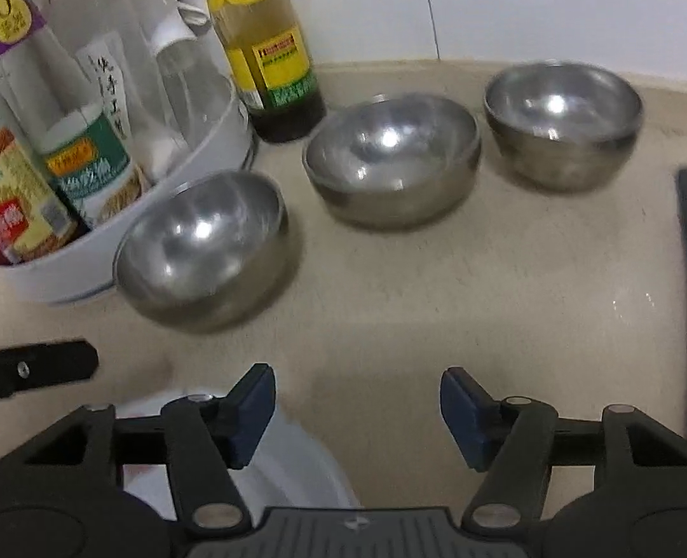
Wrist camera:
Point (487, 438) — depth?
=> Close to 9.3 centimetres.
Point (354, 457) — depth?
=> Close to 21.6 centimetres.
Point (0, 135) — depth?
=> Close to 25.3 centimetres.
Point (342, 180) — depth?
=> Close to 31.7 centimetres.
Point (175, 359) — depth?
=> Close to 28.4 centimetres.
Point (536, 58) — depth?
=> Close to 34.3 centimetres.
